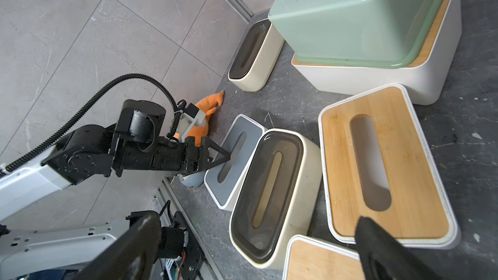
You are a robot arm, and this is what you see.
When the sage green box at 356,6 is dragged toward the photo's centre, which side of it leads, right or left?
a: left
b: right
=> a: left
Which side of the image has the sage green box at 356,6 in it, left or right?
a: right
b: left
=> a: right
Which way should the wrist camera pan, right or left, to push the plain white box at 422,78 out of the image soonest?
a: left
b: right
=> a: left
